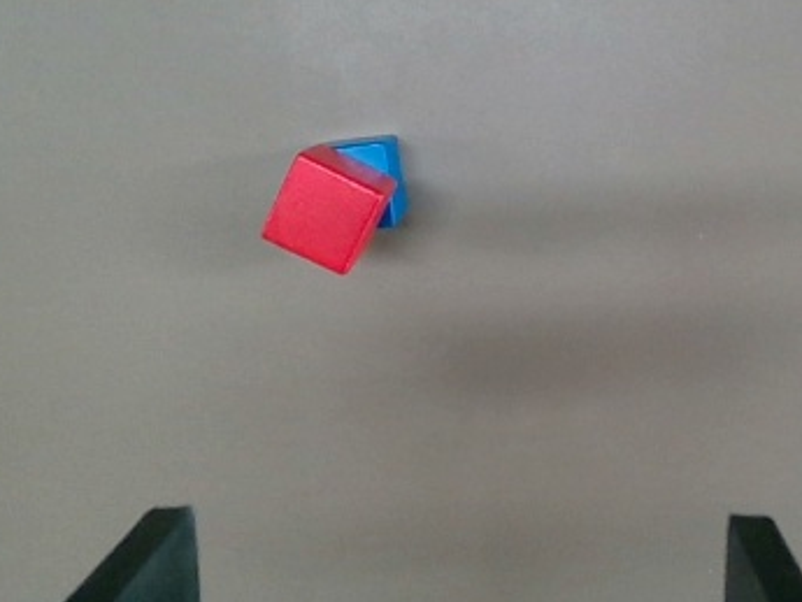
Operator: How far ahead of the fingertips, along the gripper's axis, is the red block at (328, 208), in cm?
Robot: approximately 29.8 cm
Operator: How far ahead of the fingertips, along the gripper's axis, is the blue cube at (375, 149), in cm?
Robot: approximately 35.1 cm
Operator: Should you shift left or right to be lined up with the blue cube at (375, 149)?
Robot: left
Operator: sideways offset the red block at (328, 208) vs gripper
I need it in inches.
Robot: left by 3.5 in
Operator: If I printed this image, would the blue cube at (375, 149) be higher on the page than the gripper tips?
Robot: yes
